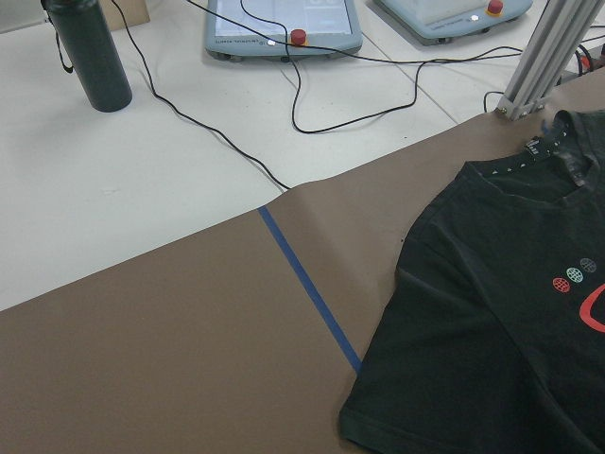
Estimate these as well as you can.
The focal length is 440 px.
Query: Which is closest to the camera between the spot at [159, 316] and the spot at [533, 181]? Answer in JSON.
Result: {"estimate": "spot at [159, 316]"}
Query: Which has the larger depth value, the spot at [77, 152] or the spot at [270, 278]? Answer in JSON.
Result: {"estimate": "spot at [77, 152]"}
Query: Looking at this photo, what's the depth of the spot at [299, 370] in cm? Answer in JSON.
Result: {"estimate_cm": 41.2}
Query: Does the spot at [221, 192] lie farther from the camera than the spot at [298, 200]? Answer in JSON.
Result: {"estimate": true}
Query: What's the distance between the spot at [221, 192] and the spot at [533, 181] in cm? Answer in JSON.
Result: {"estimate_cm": 42.3}
